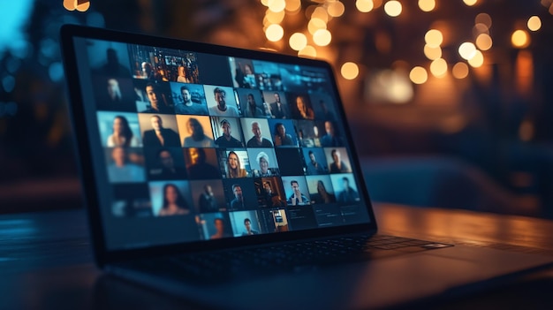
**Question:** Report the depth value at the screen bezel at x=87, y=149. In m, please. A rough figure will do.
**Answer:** The depth is 0.76 metres.

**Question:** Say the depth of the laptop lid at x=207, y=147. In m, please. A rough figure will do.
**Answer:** Somewhere near 0.85 metres.

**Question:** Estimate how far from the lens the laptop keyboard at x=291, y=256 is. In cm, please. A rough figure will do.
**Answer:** 77 centimetres, roughly.

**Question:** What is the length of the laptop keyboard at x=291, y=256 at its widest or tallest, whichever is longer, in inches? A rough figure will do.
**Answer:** About 10 inches.

